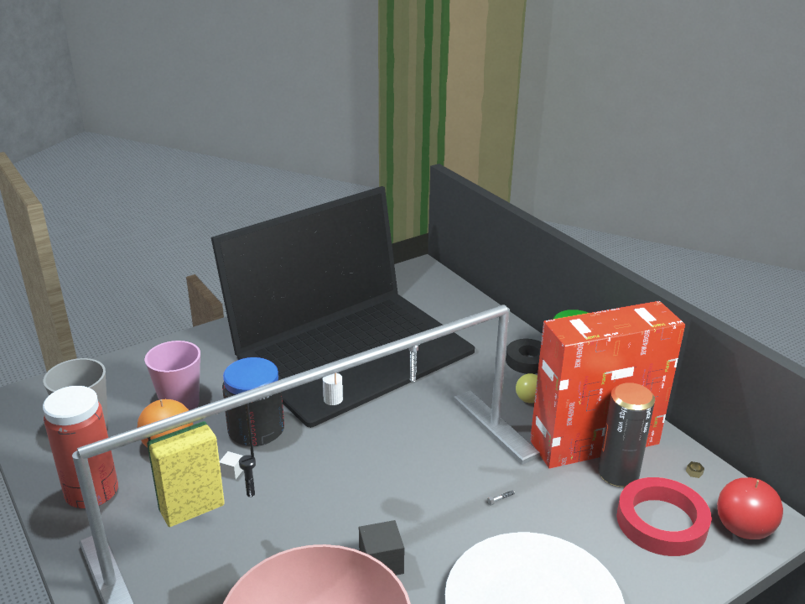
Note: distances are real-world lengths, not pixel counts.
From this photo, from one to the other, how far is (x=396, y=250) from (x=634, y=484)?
1.55 m

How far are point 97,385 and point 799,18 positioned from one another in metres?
2.90

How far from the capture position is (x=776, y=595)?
3.805 feet

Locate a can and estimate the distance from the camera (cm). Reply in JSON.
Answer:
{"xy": [625, 434], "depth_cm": 106.3}

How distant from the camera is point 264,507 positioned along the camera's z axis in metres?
1.07

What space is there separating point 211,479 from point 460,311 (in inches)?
25.46

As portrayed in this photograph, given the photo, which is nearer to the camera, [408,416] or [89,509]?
[89,509]

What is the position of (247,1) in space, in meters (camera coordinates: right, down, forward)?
(-0.717, -1.394, 3.984)

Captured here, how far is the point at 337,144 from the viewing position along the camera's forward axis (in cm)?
415.6

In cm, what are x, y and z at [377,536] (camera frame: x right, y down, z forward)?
(-2.8, 26.7, 97.8)

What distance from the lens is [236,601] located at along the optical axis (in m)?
0.89

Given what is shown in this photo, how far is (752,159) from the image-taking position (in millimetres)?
3387

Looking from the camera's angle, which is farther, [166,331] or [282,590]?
[166,331]

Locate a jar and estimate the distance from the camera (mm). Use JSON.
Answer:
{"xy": [261, 410], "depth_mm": 1137}

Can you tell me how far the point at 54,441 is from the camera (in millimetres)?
1012

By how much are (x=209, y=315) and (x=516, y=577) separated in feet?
6.03

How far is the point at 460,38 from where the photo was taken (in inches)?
111.37

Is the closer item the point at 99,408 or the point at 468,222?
the point at 99,408

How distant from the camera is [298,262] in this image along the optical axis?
1362 mm
